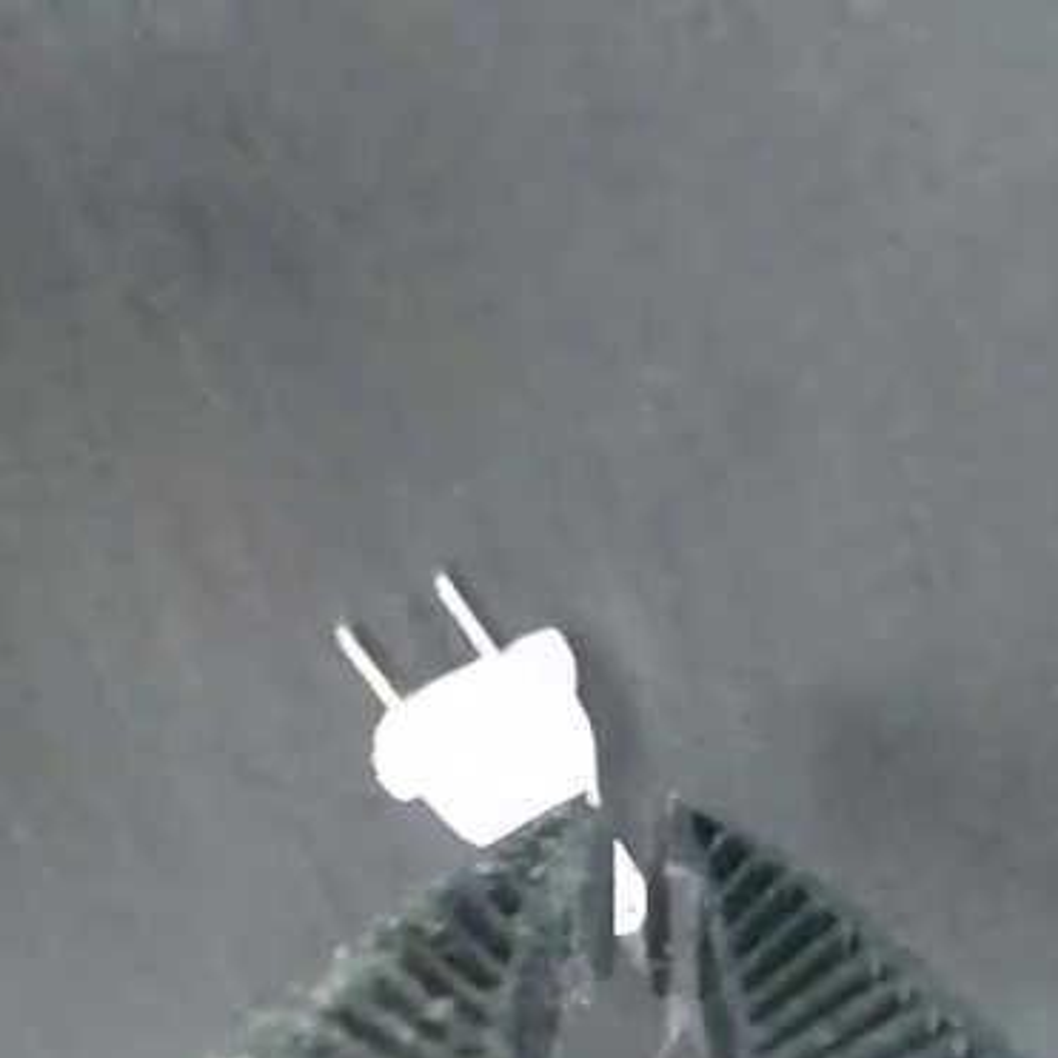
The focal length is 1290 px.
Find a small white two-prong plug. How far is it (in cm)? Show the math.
Location: (477, 740)
Endpoints: (375, 735), (578, 676)
Size in the image = √((578 - 375)² + (735 - 676)²) = 211 px
Actual size ≈ 2.6 cm
Distance from the camera = focal length × actual size / size in the image = 1290 × 2.6 / 211 = 15.9 cm
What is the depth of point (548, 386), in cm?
13.8
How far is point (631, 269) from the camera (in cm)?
13.2
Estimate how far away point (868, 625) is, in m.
0.148
